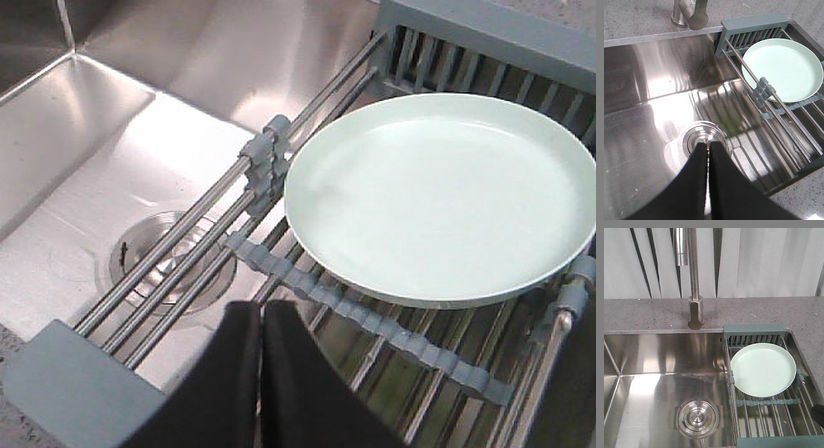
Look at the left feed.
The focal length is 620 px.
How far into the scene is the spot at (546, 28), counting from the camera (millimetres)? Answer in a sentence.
The distance from the camera to the spot at (546, 28) is 430 mm.
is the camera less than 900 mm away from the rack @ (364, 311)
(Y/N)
Y
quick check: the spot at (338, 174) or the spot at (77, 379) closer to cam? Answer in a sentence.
Between the spot at (77, 379) and the spot at (338, 174), the nearer to the camera turns out to be the spot at (77, 379).
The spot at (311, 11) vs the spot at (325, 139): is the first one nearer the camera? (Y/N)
N
